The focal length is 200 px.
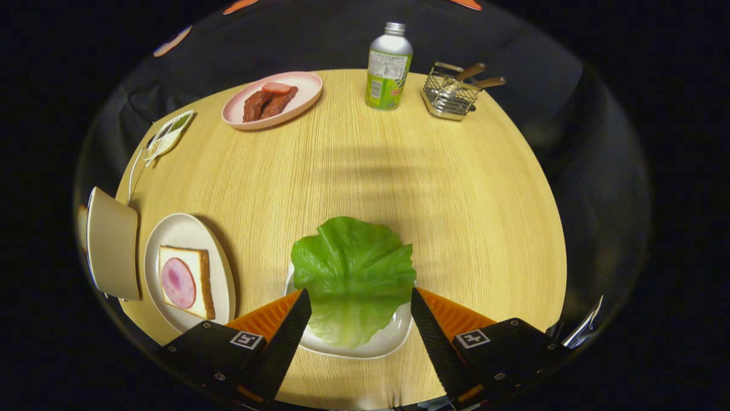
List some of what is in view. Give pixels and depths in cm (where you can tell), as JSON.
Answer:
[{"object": "round wooden table", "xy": [441, 187], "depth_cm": 24.6}, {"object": "small white tray", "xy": [387, 343], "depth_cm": 15.7}, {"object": "printed card", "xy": [167, 136]}, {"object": "green lettuce leaf", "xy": [352, 276], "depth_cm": 16.7}, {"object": "white plate", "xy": [179, 229]}, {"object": "green-labelled bottle", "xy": [388, 67], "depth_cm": 20.8}]

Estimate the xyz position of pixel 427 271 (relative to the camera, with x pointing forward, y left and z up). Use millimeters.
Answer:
(199, -69, -83)

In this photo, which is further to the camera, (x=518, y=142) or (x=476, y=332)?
(x=518, y=142)

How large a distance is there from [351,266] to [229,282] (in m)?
0.140

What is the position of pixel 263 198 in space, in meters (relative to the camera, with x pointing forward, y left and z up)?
(0.231, 0.131, 0.011)

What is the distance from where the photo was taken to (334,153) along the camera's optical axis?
263mm

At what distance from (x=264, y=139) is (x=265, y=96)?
10.8 centimetres

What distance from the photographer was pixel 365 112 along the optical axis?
304 millimetres

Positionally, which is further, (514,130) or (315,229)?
(514,130)

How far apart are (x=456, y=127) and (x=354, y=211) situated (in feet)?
0.836

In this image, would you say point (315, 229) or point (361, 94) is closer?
point (315, 229)

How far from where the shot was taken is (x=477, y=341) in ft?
0.181

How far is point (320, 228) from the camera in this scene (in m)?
0.182

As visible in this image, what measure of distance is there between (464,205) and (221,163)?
1.223ft

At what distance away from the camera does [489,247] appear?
8.35 inches

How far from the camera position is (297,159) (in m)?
0.258

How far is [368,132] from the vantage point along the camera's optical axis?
282mm

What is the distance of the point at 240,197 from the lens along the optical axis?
23.1 centimetres
